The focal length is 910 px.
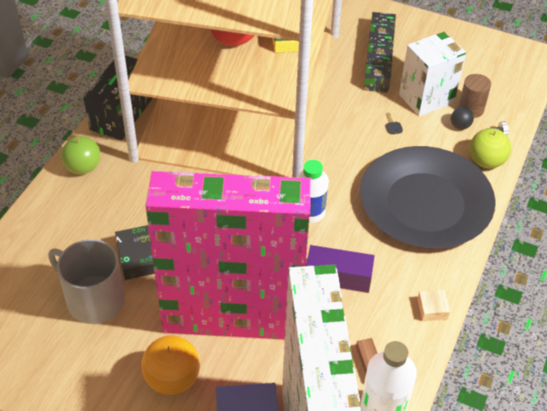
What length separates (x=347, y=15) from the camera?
1.81 metres

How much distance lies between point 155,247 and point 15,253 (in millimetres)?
353

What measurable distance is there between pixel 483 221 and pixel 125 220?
0.57 meters

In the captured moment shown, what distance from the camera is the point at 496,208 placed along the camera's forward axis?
1500mm

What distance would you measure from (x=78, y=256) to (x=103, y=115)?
30.7cm

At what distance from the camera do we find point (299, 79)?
1.33 metres

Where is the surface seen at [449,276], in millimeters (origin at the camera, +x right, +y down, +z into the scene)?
(270, 109, 1410)

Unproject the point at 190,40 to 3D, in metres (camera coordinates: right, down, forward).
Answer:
(-0.138, -0.273, 1.513)

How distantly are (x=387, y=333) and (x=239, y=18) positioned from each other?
0.51 metres

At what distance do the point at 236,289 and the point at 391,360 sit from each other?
0.24 metres

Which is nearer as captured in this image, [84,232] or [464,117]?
[84,232]

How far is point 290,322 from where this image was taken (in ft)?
3.54

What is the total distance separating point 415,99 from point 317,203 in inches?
12.43

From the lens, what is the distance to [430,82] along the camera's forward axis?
1.58 meters

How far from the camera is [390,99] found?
5.449 ft

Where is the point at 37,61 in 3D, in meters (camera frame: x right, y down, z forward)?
(-0.704, -0.429, 2.711)

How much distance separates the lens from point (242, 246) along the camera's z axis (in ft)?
3.82

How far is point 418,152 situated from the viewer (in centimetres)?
155.3

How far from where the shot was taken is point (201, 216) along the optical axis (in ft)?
3.68
